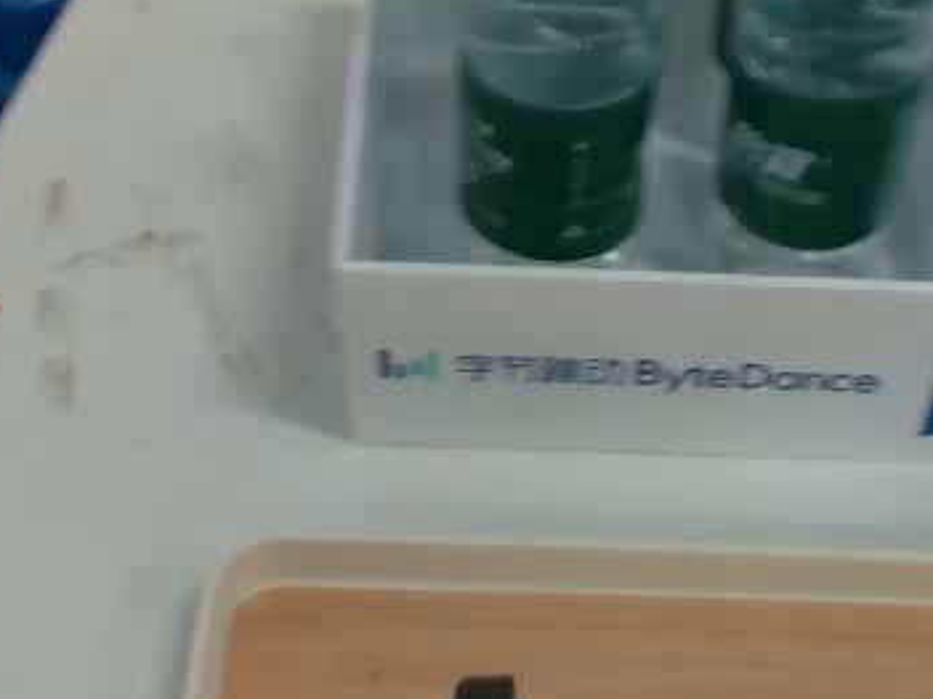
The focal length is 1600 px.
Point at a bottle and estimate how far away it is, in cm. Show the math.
Location: (559, 70)
Endpoints: (461, 75), (660, 75)
Size in the image = 660 - 461 = 199 px
Physical size ≈ 5.8 cm
Depth = focal length * physical size / size in the image = 1600 * 5.8 / 199 = 46.6 cm
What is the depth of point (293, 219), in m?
0.565
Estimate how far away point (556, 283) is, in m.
0.447
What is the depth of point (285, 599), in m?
0.463
